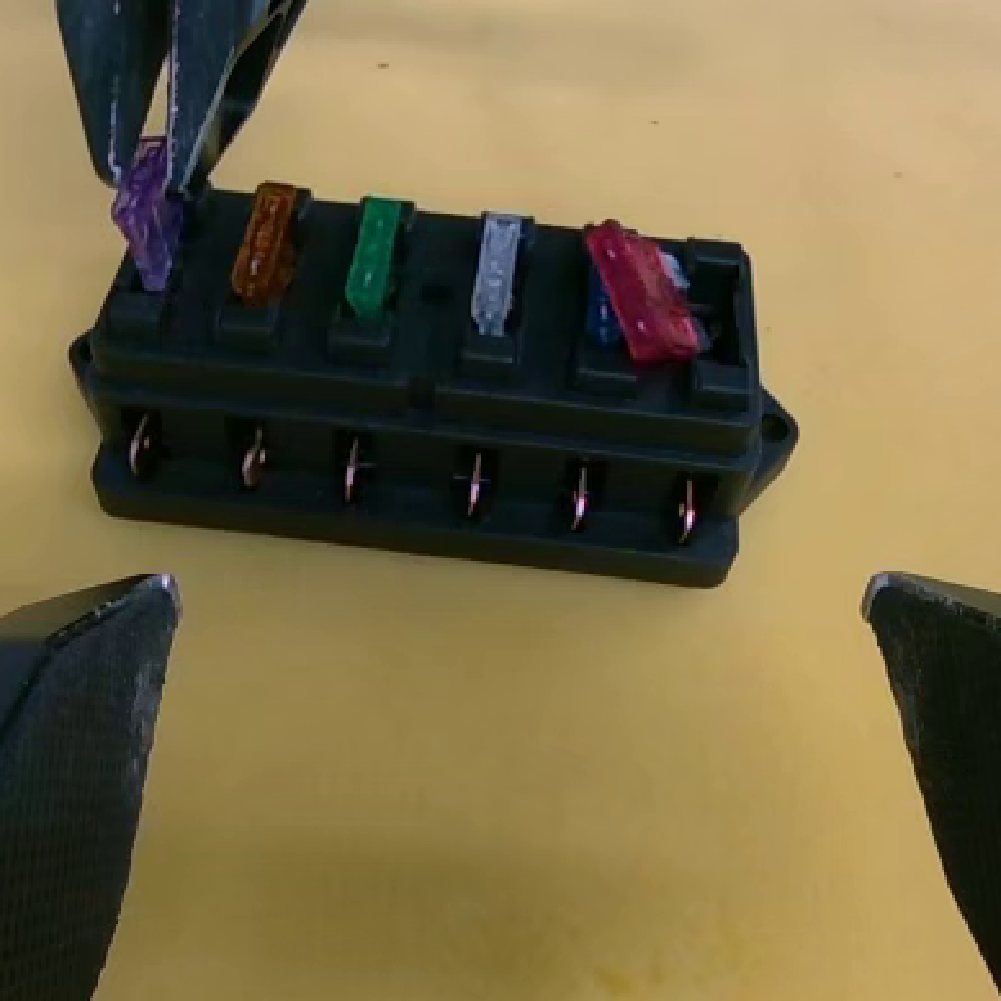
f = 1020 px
Would choosing the red fuse at (x=662, y=333) be an error if the request was for whichever of the red fuse at (x=662, y=333) and the small purple fuse at (x=147, y=217) is further left in the image?
1. yes 2. no
=> 1. yes
After a 180-degree roll of the camera about its lens axis, is the red fuse at (x=662, y=333) pictured to the left or right of the small purple fuse at (x=147, y=217)?
1. right 2. left
=> 2. left
